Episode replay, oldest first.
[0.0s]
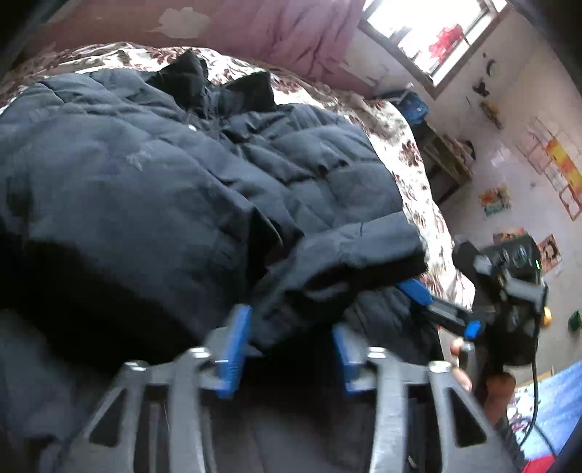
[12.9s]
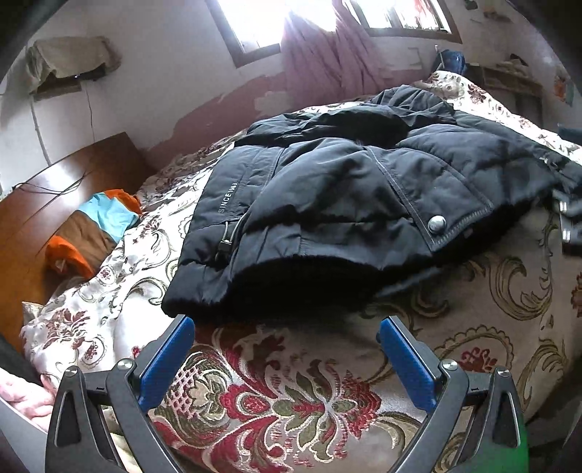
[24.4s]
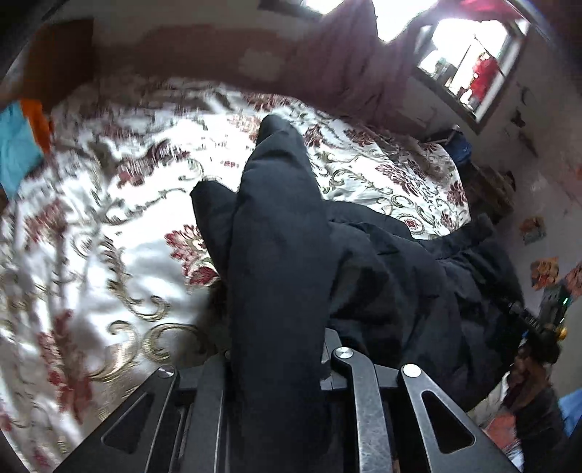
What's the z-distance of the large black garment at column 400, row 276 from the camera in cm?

14.3 cm

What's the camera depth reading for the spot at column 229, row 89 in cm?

69.1 cm

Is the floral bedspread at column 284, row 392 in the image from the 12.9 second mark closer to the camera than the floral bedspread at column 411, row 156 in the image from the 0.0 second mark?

yep

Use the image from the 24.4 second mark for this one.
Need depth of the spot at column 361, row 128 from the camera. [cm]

91.3 cm

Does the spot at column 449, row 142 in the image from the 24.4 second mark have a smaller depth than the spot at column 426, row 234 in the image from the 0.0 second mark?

nope

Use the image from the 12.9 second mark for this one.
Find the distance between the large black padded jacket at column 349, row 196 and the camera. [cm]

15.6 cm

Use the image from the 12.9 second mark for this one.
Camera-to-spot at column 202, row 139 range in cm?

125.5 cm

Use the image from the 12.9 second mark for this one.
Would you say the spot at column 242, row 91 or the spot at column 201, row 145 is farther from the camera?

the spot at column 201, row 145

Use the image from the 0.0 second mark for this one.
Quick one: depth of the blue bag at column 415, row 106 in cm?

92.7 cm

